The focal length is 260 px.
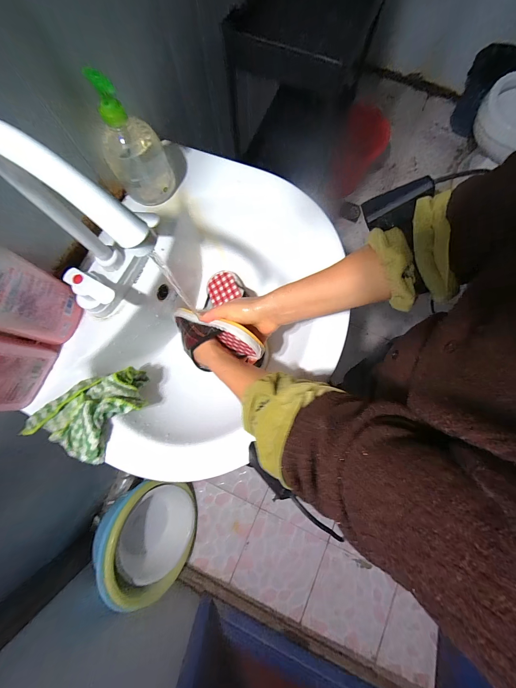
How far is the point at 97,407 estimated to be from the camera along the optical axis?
37.5 cm

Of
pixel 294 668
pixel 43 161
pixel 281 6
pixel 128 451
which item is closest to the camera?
pixel 43 161

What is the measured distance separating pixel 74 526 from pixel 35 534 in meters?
0.126

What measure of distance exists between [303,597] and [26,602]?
923mm

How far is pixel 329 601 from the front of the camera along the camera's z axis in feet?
3.499

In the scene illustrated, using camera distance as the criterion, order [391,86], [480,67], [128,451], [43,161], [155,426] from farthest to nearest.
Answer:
[391,86], [480,67], [155,426], [128,451], [43,161]

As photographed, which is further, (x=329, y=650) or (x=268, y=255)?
(x=329, y=650)

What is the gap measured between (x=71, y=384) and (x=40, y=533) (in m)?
0.706

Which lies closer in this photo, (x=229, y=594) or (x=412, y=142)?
(x=229, y=594)

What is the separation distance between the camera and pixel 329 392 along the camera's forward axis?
26.0 cm

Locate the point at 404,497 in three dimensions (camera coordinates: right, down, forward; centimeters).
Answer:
(7.4, 7.7, 13.3)

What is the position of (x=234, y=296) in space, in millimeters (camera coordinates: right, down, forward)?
(-46, -96, 526)

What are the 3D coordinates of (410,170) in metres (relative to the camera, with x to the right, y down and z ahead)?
(0.842, -0.952, 1.453)

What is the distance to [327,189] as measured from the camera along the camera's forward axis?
1450 mm

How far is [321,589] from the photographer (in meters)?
1.073

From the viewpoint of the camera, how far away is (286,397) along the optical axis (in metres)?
0.261

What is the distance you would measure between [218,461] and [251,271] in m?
0.353

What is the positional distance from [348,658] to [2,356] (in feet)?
4.843

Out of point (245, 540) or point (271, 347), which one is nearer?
point (271, 347)

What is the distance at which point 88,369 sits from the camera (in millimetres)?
411

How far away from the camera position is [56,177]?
169 mm

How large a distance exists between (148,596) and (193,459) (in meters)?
0.854

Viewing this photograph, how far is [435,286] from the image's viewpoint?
0.269 m
